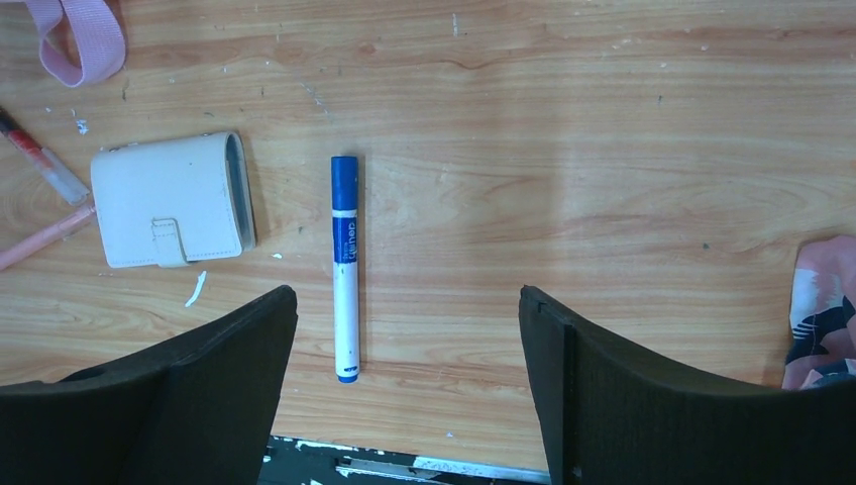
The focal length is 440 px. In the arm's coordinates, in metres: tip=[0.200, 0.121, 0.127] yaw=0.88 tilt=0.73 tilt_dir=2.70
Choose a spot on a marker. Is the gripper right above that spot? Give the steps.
Marker: at (343, 164)
Going straight down, the gripper lands at: (455, 241)
Error right in the image ≈ -0.063 m
Error up in the image ≈ 0.045 m
Image right, in the arm's axes = (cos(yaw), sin(yaw)) = (cos(0.88), sin(0.88)) = (0.637, 0.771)
Image up, in the arm's axes = (-sin(yaw), cos(yaw)) = (-0.771, 0.637)
Move = error right × image right + error up × image up = -0.063 × (0.637, 0.771) + 0.045 × (-0.771, 0.637) = (-0.075, -0.020) m
New position = tip + move = (0.200, 0.121) + (-0.075, -0.020) = (0.125, 0.101) m
Distance to move = √((-0.075)² + (-0.020)²) = 0.078 m
Lined up (within 0.02 m)? 0.078 ≥ 0.02, so no
